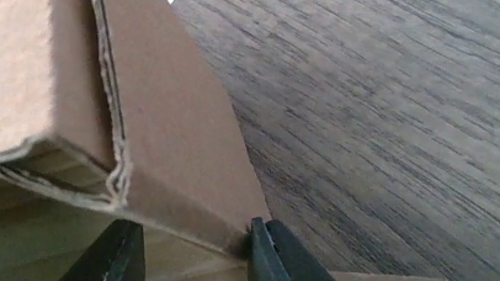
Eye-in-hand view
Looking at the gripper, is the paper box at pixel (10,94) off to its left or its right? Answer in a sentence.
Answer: To line up with the paper box at pixel (10,94), the gripper must shift left.
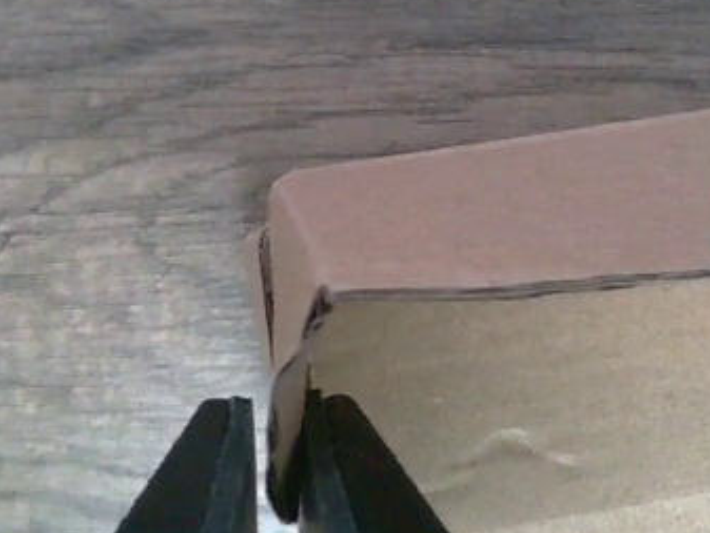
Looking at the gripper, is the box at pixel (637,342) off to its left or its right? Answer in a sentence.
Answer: To line up with the box at pixel (637,342), the gripper must shift right.
